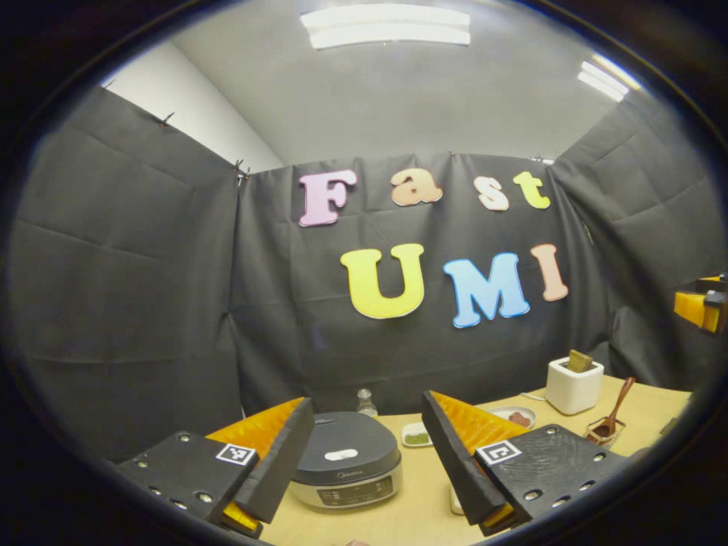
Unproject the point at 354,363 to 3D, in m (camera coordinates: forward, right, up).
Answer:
(0.881, -0.038, -0.400)

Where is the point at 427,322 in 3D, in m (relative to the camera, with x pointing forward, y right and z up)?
(0.897, 0.245, -0.219)

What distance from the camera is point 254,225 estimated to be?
1.12m

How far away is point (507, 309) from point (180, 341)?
129.3cm

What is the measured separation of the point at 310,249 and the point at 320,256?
0.06 meters

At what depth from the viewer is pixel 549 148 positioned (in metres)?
1.73

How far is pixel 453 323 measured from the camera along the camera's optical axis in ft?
2.89

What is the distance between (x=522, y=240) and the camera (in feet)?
3.10

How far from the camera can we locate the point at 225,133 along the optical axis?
1.65m

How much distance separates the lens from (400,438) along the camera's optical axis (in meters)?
0.59

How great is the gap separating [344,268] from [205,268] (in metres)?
0.63

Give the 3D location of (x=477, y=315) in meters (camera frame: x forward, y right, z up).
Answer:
(0.883, 0.455, -0.192)

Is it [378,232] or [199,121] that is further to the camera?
[199,121]

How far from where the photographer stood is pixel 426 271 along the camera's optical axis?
3.138ft

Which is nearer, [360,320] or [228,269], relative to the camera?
[360,320]

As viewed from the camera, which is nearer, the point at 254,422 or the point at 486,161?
the point at 254,422

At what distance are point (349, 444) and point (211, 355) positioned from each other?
75.7 centimetres

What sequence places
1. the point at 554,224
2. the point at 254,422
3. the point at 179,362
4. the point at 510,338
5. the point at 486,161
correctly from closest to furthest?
the point at 254,422
the point at 179,362
the point at 510,338
the point at 554,224
the point at 486,161

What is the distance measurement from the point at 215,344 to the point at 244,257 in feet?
1.60

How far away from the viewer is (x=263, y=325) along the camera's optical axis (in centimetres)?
95.4

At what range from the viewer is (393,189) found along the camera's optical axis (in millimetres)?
1111

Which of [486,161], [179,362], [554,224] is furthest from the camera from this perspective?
[486,161]

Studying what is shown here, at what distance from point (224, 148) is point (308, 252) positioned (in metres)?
1.65
